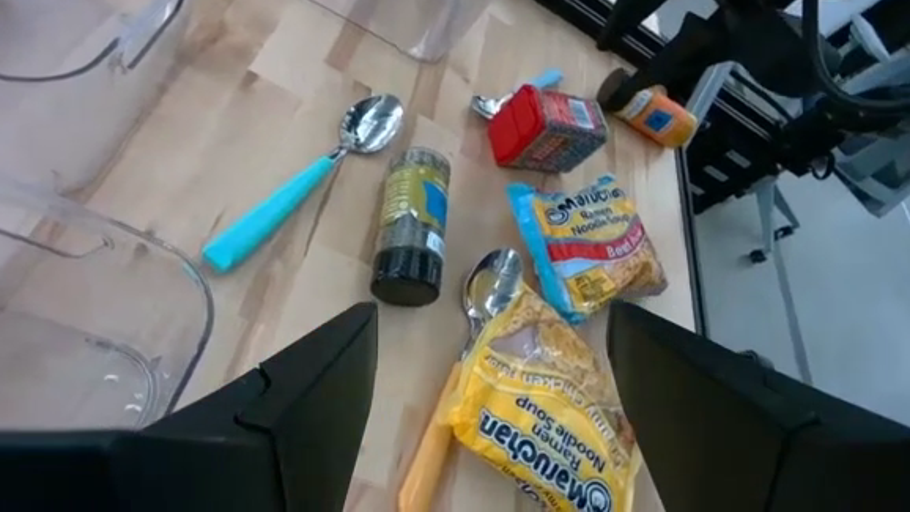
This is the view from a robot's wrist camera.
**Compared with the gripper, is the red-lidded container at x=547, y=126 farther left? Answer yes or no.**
No

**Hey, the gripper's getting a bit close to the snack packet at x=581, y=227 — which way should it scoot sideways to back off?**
Left

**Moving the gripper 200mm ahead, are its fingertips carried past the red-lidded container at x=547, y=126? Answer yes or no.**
No

